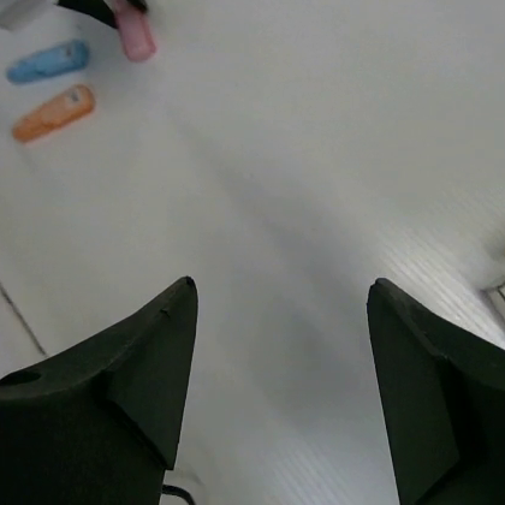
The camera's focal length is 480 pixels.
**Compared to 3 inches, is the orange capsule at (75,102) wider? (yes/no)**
No.

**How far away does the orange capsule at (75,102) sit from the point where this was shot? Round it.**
16 inches.

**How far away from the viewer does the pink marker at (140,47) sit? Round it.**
16 inches.

